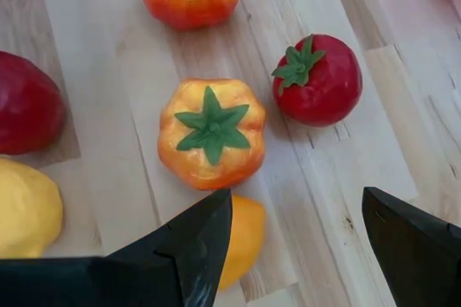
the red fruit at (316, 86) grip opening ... 0.067 metres.
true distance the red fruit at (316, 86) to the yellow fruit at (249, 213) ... 0.100 metres.
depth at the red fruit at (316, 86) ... 0.197 metres.
